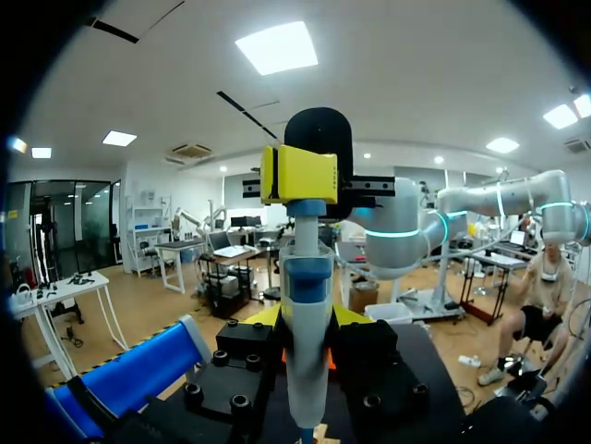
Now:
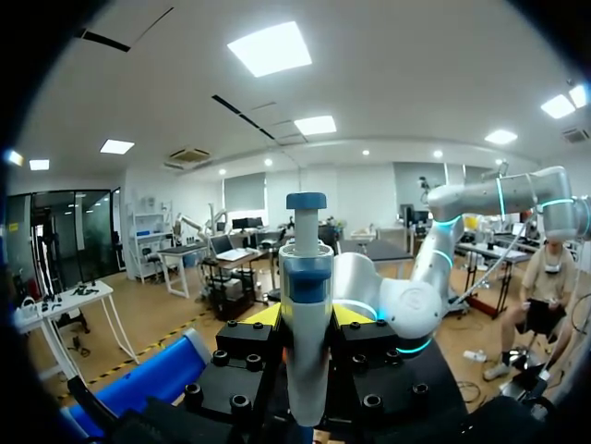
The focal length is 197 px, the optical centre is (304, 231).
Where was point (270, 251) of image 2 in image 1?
[267, 249]
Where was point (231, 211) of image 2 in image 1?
[230, 208]
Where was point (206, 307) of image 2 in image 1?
[201, 303]
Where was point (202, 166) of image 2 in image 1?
[203, 162]
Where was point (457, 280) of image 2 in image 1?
[454, 286]
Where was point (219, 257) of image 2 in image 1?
[216, 253]
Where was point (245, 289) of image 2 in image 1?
[241, 287]
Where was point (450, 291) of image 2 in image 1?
[446, 297]
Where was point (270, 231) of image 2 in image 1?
[268, 230]
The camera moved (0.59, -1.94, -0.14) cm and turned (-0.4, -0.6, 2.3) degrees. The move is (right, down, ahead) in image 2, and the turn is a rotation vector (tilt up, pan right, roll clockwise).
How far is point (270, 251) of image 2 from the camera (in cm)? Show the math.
Same point in image 1: (267, 249)
Lens distortion: small
With the camera's turn undone = (267, 249) rotated by (0.4, 0.6, -2.3) degrees = (270, 249)
Disparity in y = 249 - 251 = -2 px, too small to triangulate
Depth ≈ 253.8 cm
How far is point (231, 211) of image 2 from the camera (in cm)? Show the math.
Same point in image 1: (230, 208)
Lens distortion: small
With the camera's turn undone = (230, 208) rotated by (0.4, 0.6, -2.3) degrees = (231, 210)
Disparity in y = 210 - 211 = -1 px, too small to triangulate
Depth ≈ 597.3 cm
